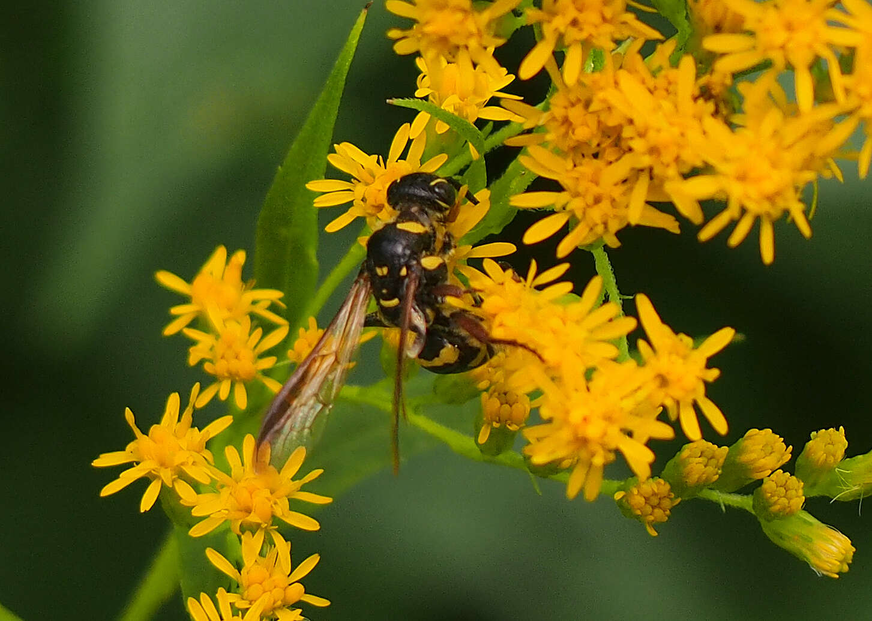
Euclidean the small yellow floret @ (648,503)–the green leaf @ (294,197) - 2 cm
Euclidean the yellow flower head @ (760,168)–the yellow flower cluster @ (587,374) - 1 cm
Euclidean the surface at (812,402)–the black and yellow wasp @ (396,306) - 3 cm
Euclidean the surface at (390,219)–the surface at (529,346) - 1 cm
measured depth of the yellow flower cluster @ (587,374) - 6 cm
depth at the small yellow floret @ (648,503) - 6 cm
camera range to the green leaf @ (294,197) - 7 cm
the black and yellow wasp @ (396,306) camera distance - 7 cm
